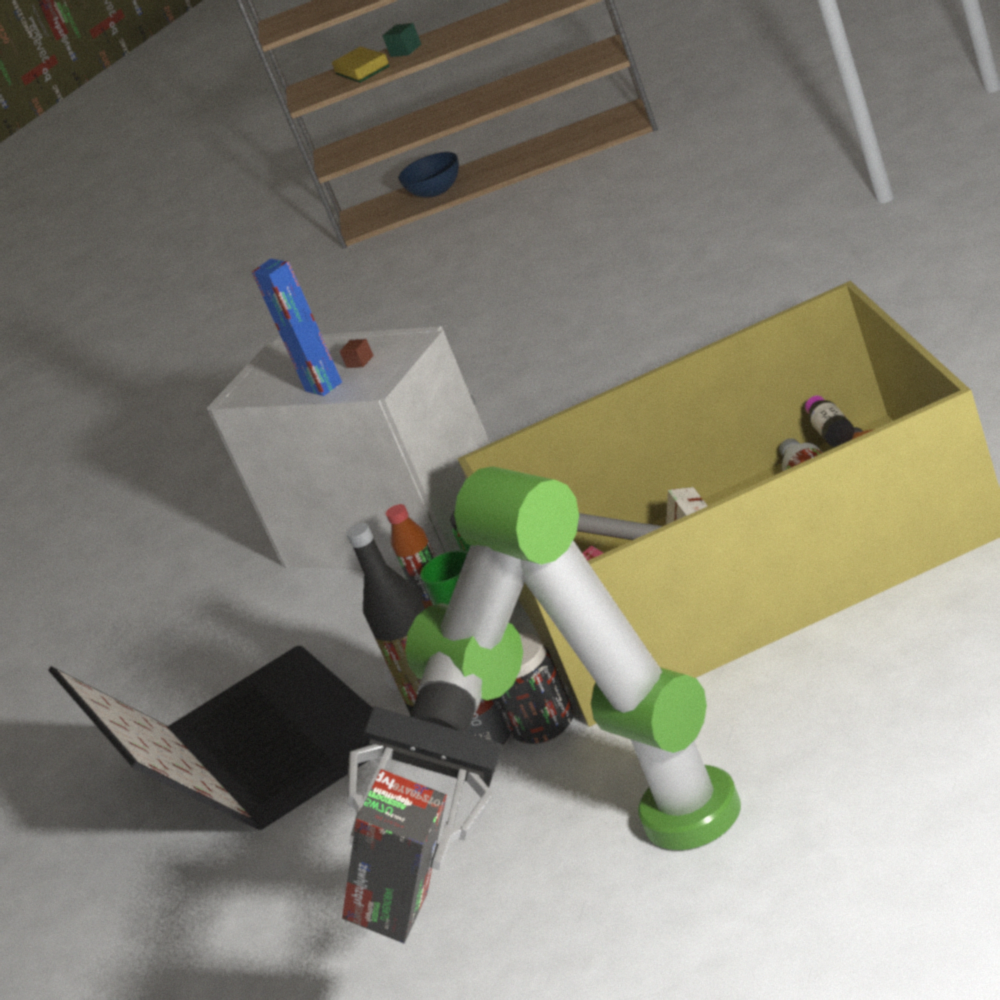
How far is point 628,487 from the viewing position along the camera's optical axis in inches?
131.62

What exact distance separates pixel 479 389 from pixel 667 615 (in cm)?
101.5

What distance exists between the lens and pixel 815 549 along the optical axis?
2996 millimetres

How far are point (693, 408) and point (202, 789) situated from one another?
0.861m

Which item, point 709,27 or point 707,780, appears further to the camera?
point 709,27

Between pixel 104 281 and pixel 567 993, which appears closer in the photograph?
pixel 567 993

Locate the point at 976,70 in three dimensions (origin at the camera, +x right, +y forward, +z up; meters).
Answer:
(0.857, 4.279, 0.773)

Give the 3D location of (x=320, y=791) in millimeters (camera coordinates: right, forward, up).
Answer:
(-235, 3108, -381)

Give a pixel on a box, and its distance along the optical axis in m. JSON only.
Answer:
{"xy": [297, 326], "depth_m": 3.347}

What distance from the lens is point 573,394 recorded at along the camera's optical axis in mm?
3784

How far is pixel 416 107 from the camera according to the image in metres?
5.118

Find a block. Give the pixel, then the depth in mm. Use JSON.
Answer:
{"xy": [356, 353], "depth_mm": 3422}

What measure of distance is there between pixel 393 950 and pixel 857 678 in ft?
2.149

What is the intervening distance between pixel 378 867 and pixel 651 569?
0.663 m

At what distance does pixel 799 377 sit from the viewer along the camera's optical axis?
3.337 meters

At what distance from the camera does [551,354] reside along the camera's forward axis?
3.927m

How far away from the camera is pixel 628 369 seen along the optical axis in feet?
12.435

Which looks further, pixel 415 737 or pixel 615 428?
pixel 615 428

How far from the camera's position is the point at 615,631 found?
2.612 m
